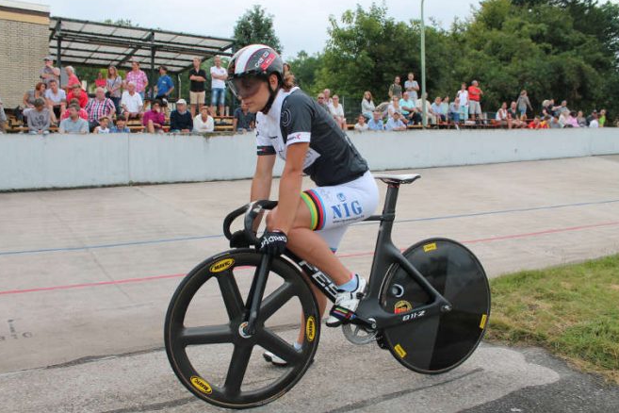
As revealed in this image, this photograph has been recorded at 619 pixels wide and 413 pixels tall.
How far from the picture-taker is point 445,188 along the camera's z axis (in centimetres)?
1312

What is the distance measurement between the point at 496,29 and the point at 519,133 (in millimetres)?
39312

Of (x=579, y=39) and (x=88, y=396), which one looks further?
(x=579, y=39)

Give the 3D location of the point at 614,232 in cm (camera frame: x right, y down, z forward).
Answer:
(440, 37, 882)

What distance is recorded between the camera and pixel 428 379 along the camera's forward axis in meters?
3.37

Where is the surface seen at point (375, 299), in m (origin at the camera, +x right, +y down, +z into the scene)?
(0.35, 0.49, 3.22)

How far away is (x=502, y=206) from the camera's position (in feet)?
35.9

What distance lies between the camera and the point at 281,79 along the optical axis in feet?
9.63

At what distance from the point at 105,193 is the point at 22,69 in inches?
442

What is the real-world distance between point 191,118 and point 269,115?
36.2 feet

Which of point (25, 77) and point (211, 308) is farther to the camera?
point (25, 77)

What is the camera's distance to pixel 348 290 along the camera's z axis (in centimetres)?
309

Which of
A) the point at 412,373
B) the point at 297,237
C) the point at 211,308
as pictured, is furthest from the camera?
the point at 211,308

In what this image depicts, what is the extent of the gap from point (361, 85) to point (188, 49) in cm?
2084

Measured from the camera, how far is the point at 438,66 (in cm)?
3591

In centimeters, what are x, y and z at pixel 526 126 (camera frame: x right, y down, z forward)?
(758, -278, 2140)

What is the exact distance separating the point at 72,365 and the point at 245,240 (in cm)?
152

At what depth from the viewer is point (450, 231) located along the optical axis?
8.63 metres

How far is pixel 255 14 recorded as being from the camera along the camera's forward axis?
36085mm

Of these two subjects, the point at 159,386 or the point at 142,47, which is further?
the point at 142,47

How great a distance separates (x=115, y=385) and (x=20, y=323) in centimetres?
171

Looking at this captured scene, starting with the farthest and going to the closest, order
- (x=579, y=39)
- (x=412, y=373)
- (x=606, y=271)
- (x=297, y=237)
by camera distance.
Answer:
1. (x=579, y=39)
2. (x=606, y=271)
3. (x=412, y=373)
4. (x=297, y=237)

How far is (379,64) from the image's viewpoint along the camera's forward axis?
38.8m
